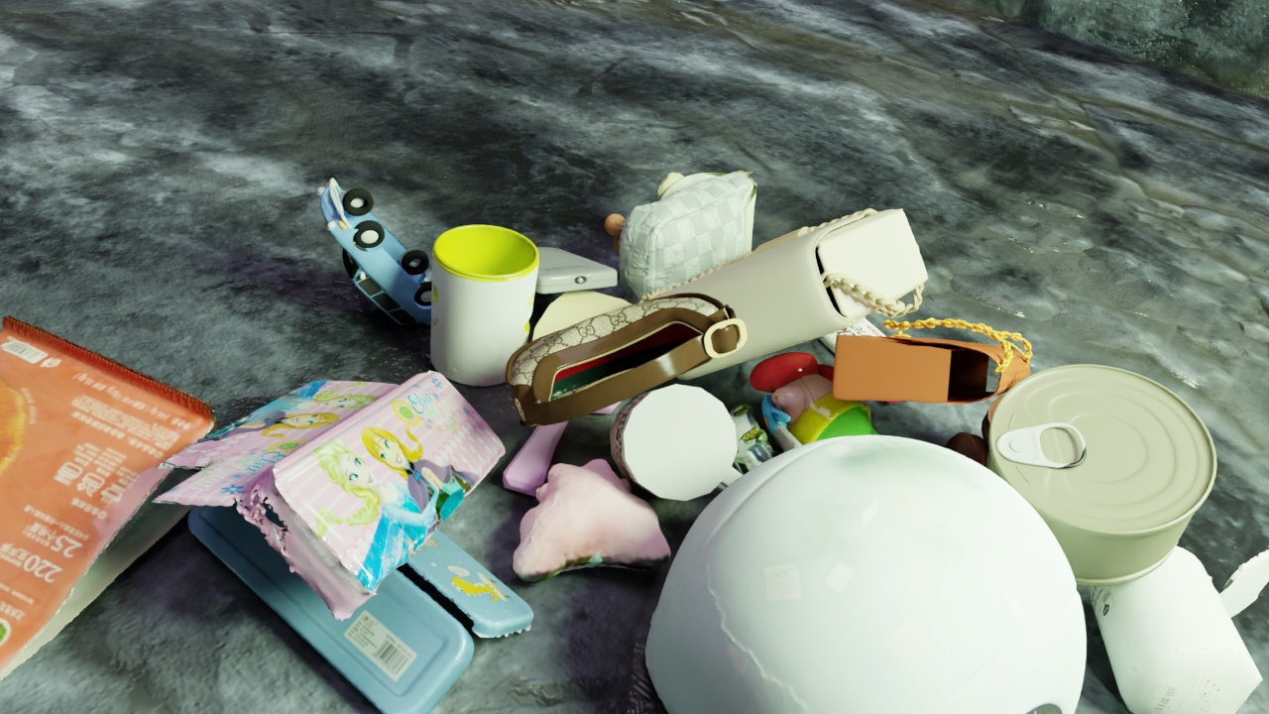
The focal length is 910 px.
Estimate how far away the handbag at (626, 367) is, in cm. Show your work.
Edge pixels: (513, 397), (734, 310)
Physical size ≈ 16.2 cm
Size in pixels = sqrt((734 - 513)^2 + (397 - 310)^2) = 238 px
Depth = focal length * physical size / size in pixels = 910 * 16.2 / 238 = 61.9 cm
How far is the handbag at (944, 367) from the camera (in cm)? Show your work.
Edge pixels: (834, 362), (1030, 366)
Physical size ≈ 14.4 cm
Size in pixels = sqrt((1030 - 834)^2 + (366 - 362)^2) = 196 px
Depth = focal length * physical size / size in pixels = 910 * 14.4 / 196 = 66.9 cm
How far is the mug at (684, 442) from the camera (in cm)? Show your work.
Edge pixels: (610, 442), (737, 442)
Physical size ≈ 8.8 cm
Size in pixels = 737 - 610 = 127 px
Depth = focal length * physical size / size in pixels = 910 * 8.8 / 127 = 63.1 cm
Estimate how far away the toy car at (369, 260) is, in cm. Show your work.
Edge pixels: (319, 193), (431, 312)
Physical size ≈ 13.6 cm
Size in pixels = sqrt((431 - 319)^2 + (312 - 193)^2) = 163 px
Depth = focal length * physical size / size in pixels = 910 * 13.6 / 163 = 75.9 cm
